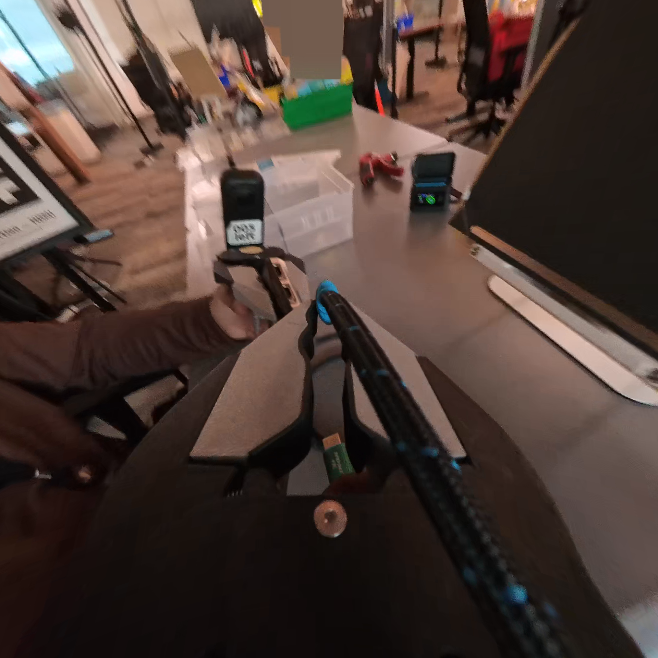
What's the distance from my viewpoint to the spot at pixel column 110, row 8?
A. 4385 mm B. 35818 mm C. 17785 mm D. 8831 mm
A
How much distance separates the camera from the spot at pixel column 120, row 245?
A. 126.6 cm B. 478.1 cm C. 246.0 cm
C
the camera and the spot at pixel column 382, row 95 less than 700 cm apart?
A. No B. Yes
B
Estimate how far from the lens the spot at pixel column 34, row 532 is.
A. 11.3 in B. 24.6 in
A
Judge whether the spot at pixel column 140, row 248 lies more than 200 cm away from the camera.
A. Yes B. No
A
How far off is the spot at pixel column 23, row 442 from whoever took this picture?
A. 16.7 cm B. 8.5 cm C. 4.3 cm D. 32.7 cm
D
